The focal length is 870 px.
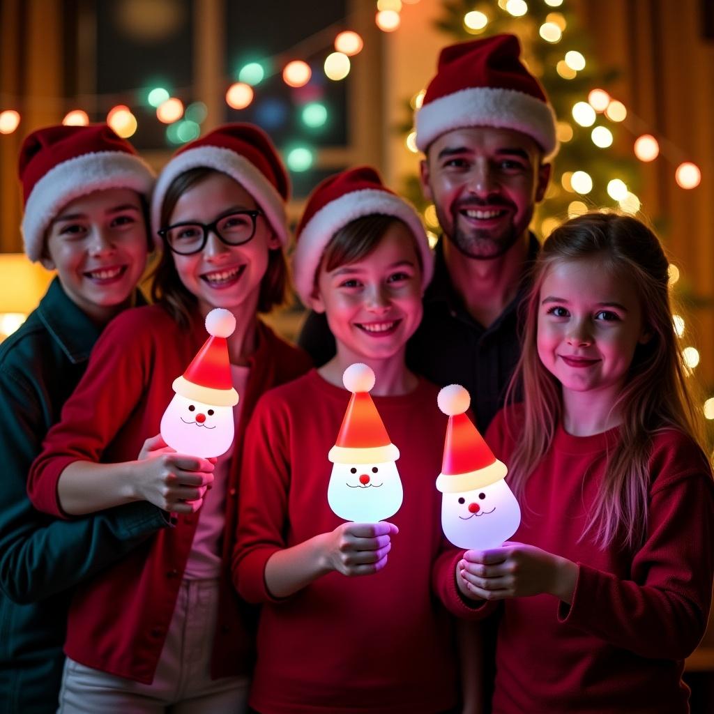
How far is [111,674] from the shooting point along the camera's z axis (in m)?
1.84

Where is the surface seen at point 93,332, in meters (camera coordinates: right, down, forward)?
(-0.65, -0.06, 2.14)

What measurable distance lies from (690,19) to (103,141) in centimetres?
388

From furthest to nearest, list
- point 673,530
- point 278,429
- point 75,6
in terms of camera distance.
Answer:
point 75,6, point 278,429, point 673,530

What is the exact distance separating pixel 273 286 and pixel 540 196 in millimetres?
833

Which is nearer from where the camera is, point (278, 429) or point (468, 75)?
point (278, 429)

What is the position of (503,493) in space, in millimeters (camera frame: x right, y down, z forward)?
(254, 236, 1504)

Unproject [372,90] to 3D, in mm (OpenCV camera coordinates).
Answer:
(94, -1592, 5184)

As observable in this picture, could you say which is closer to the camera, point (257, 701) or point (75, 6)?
point (257, 701)

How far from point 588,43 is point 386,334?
2500 millimetres

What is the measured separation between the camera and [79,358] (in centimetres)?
206

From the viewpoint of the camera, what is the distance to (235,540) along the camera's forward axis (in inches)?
77.4

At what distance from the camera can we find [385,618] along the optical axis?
183cm

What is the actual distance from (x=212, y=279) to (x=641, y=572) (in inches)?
44.7

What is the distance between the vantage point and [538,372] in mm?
1936

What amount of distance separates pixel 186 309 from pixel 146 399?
26 centimetres

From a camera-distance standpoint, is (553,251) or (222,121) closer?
(553,251)

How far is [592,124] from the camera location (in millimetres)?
3785

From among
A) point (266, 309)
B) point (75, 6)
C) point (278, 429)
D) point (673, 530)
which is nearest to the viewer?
point (673, 530)

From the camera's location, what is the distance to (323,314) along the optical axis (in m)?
2.47

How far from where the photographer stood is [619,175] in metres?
3.74

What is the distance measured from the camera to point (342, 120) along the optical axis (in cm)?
534

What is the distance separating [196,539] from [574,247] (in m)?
1.05
